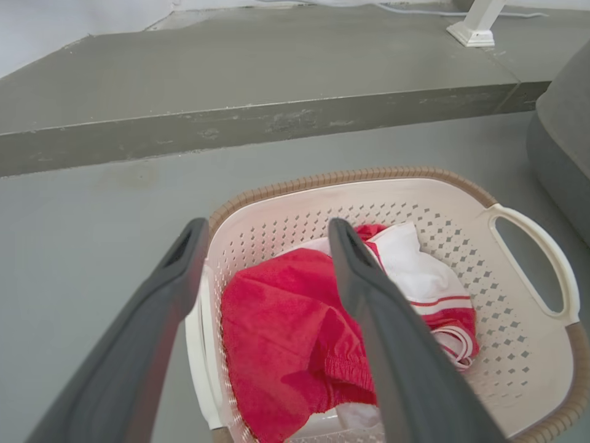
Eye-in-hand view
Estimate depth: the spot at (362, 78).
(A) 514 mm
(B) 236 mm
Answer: A
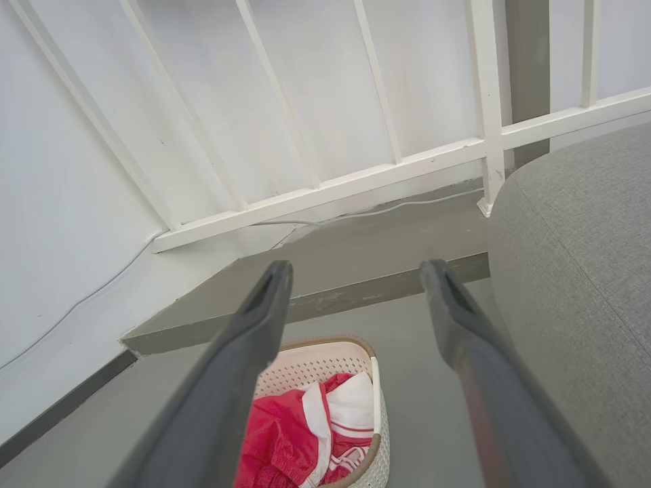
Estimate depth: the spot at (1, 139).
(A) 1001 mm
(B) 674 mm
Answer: B
